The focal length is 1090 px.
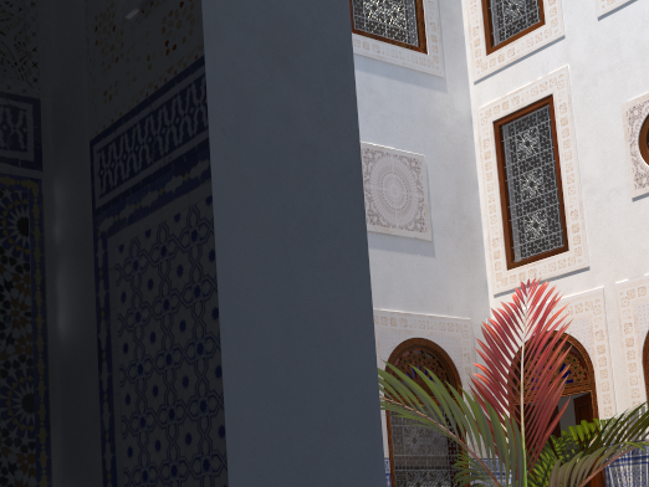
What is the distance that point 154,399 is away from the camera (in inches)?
44.4

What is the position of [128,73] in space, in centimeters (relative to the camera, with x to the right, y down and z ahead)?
(-22, -19, 125)

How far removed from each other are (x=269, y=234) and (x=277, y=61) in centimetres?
14

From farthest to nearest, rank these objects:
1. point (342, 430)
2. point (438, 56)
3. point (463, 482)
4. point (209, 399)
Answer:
point (438, 56)
point (463, 482)
point (209, 399)
point (342, 430)

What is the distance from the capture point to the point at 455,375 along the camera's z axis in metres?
6.67

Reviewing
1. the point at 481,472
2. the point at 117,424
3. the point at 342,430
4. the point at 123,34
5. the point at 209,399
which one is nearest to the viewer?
the point at 342,430

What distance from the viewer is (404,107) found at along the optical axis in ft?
22.9

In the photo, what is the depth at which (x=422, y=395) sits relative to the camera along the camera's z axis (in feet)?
17.8

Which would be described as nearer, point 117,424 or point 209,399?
point 209,399

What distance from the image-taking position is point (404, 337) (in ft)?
21.2

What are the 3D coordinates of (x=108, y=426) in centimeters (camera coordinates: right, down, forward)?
(-24, 21, 120)

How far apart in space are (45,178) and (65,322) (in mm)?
197

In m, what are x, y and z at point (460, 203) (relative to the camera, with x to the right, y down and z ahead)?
(0.85, -0.24, 7.09)

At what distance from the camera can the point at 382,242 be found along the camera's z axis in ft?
21.5

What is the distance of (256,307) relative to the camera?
805mm

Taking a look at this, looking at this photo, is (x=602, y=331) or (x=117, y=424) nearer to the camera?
(x=117, y=424)

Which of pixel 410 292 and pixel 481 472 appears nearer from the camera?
pixel 481 472

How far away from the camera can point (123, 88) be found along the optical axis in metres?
1.25

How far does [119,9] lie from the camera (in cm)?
128

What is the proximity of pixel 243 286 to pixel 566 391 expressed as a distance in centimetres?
591

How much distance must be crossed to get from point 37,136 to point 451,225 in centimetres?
569

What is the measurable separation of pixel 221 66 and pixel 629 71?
19.5ft

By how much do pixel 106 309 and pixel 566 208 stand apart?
5681 mm
